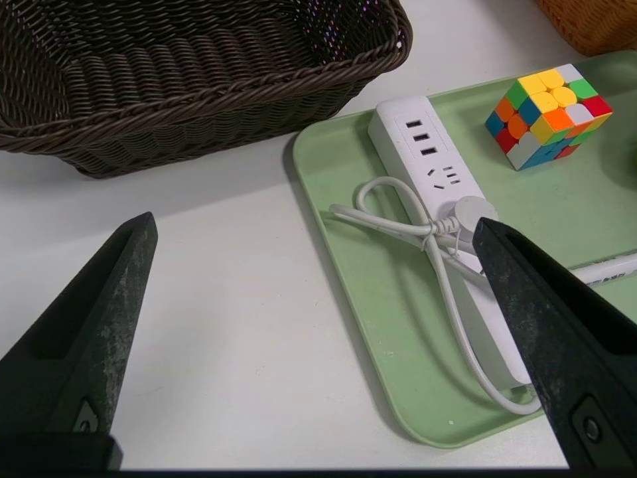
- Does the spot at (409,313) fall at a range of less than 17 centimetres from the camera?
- no
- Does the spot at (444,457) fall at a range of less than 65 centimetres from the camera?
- yes
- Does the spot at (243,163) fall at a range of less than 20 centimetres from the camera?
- no
